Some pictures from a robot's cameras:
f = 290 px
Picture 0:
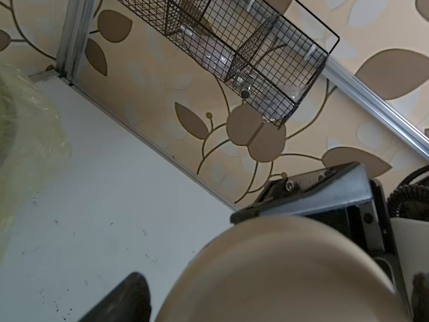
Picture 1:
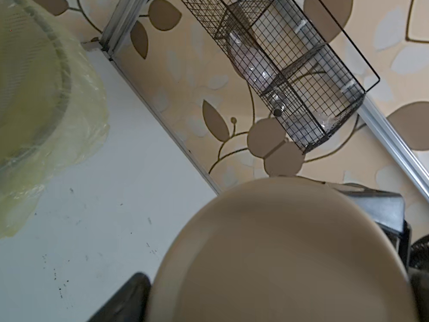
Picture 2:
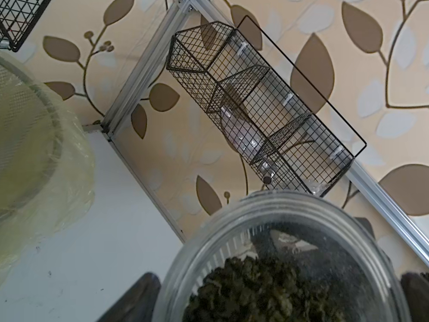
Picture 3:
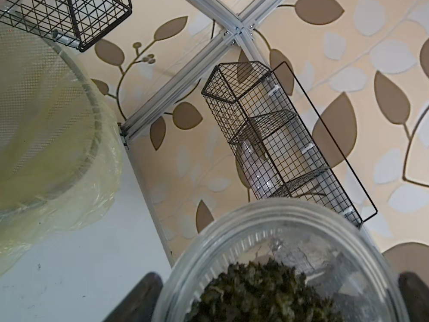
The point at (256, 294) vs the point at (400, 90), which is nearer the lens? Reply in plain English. The point at (256, 294) is nearer the lens.
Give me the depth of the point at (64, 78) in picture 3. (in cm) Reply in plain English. Roughly 40.0 cm.
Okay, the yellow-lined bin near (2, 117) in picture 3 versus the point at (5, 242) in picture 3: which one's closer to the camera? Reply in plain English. the point at (5, 242) in picture 3
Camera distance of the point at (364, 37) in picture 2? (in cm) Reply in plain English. It's roughly 47.2 cm from the lens.
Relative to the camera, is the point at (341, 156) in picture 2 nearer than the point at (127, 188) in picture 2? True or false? true
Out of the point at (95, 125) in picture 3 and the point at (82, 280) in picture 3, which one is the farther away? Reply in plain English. Looks like the point at (82, 280) in picture 3.
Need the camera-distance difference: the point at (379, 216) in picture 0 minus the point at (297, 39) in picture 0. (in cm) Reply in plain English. -32.3 cm, approximately.
